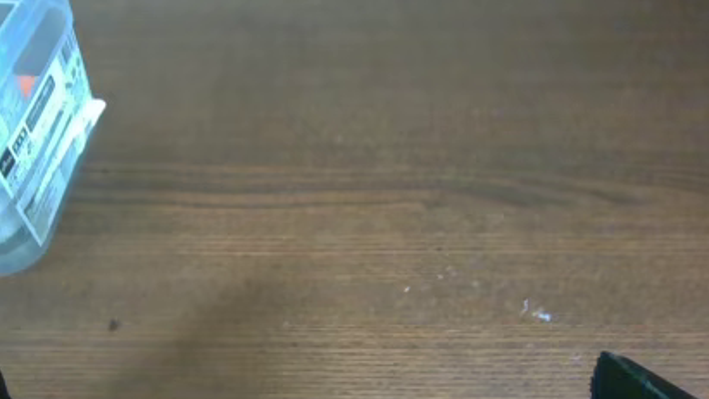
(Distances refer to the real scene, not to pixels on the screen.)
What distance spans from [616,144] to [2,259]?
313 mm

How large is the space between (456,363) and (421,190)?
0.09 m

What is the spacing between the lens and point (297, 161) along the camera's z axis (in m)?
0.29

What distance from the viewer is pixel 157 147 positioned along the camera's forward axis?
293 millimetres

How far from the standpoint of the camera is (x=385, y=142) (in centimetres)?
30.9

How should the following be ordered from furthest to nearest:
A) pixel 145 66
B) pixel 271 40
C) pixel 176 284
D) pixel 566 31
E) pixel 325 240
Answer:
pixel 566 31, pixel 271 40, pixel 145 66, pixel 325 240, pixel 176 284

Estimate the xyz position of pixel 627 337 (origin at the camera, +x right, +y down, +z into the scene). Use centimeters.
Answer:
(11.2, 5.8, 25.1)

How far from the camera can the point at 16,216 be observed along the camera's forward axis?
0.713ft

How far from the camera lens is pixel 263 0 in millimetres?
386

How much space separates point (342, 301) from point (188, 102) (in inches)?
6.00

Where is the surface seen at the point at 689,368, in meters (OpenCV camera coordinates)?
(0.133, 0.068, 0.245)

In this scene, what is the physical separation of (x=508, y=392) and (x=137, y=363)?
0.488ft

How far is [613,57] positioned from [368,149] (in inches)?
7.00

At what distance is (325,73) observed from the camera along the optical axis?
1.119 feet

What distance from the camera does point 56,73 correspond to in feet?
0.78

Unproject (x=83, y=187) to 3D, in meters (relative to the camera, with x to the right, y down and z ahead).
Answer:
(-0.139, -0.006, 0.272)

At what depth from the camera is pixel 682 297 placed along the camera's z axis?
0.27 metres

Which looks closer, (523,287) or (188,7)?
(523,287)

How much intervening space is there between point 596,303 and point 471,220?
63mm

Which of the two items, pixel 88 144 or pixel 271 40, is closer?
pixel 88 144

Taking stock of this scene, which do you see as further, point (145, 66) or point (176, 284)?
point (145, 66)

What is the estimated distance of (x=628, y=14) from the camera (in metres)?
0.40

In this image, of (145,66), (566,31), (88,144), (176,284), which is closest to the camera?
(176,284)
